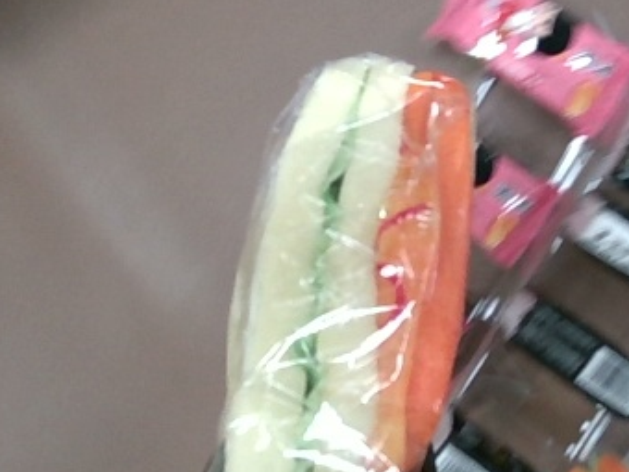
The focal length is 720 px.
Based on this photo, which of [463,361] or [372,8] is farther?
[372,8]

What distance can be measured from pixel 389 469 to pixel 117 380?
45.9 centimetres

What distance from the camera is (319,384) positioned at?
0.139 meters

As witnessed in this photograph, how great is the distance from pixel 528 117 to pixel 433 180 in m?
0.329

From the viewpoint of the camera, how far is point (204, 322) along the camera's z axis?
1.761 feet

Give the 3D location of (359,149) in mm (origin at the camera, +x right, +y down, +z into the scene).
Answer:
(11, -20, 167)

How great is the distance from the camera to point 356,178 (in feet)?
0.536

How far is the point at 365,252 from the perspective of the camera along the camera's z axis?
0.506 ft

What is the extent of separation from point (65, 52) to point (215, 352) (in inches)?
9.76

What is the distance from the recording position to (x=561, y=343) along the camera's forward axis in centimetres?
34.2

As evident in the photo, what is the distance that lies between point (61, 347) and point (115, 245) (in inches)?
3.62

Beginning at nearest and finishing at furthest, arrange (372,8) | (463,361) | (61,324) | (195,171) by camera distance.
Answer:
1. (463,361)
2. (372,8)
3. (195,171)
4. (61,324)

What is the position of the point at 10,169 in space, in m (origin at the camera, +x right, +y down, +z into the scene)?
(-0.229, -0.051, 0.559)

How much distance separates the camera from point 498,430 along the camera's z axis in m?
0.477

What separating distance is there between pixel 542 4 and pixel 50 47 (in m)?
0.356

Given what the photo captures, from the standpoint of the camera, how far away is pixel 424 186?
16.5 centimetres

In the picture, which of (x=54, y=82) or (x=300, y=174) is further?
(x=54, y=82)

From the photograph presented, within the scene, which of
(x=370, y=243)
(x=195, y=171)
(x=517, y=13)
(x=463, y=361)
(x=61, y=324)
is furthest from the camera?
(x=61, y=324)

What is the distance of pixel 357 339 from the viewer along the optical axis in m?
0.144

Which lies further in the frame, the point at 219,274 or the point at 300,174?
the point at 219,274

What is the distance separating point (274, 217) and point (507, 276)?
32.3 centimetres

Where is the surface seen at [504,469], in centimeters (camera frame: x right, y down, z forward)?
(9.9, 12.2, 36.5)

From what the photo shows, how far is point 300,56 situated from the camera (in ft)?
1.648
